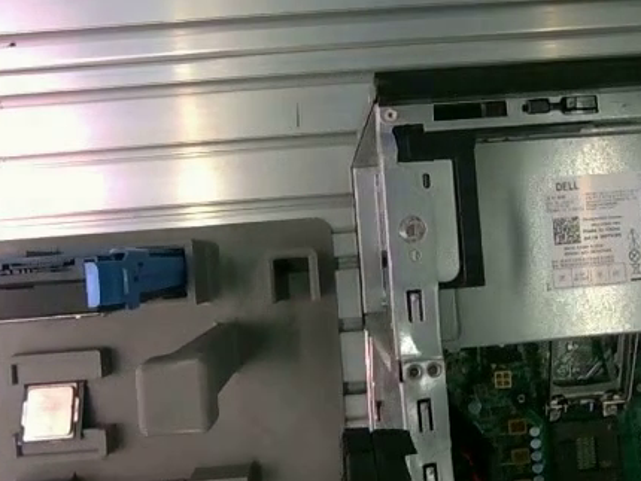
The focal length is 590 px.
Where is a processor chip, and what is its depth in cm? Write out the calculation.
Pixel: (51, 404)
Endpoints: (23, 412), (79, 412)
Apparent size = 79 − 23 = 56 px
Actual size ≈ 3.4 cm
Depth = focal length × actual size / apparent size = 590 × 3.4 / 56 = 35.8 cm
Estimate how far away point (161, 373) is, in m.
0.230
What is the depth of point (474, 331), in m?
0.219
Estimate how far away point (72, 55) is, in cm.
38.3
